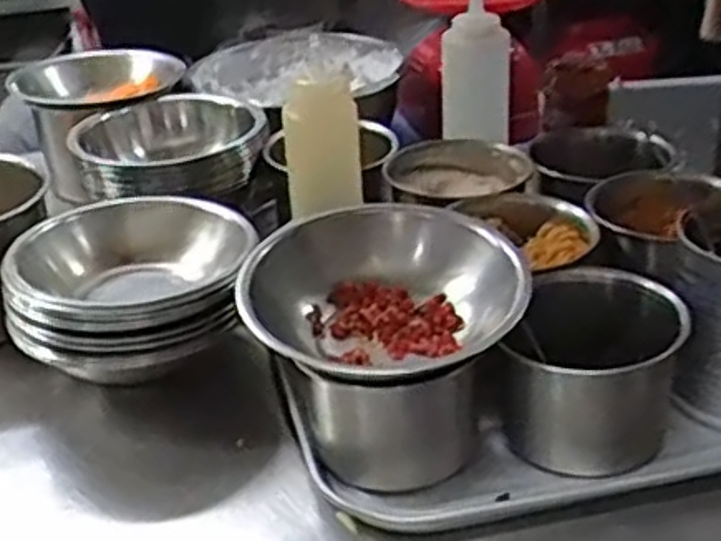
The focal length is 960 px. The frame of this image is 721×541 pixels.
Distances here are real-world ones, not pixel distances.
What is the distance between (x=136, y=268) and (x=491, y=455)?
0.30 metres

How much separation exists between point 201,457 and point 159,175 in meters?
0.28

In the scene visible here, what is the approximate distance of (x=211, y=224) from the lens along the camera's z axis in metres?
0.72

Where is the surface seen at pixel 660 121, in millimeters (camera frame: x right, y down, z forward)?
(416, -206, 1335)

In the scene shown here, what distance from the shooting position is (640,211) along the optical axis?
2.410ft

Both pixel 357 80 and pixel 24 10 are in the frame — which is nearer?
pixel 357 80

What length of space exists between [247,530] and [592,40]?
1.70 metres

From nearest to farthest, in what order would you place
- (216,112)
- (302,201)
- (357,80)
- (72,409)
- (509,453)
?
(509,453) → (72,409) → (302,201) → (216,112) → (357,80)

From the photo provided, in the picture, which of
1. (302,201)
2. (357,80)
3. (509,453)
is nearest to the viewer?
(509,453)

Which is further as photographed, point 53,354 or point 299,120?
point 299,120

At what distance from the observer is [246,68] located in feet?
3.68

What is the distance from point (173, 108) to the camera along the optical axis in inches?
35.39

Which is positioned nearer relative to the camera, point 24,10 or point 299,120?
point 299,120

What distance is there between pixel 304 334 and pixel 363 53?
60.6cm

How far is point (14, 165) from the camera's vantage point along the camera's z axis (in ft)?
2.63

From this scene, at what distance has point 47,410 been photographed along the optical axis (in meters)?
0.68

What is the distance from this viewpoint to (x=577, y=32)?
2.05m

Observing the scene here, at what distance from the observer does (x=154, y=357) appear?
0.65 metres

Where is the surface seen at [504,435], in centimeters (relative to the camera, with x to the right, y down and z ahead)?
(9.2, 10.5, 61.2)

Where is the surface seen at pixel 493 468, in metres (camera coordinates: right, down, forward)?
(0.081, 0.121, 0.588)

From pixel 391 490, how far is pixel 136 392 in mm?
231

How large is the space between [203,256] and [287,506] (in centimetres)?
22.1

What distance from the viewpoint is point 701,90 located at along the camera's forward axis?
120.5 centimetres
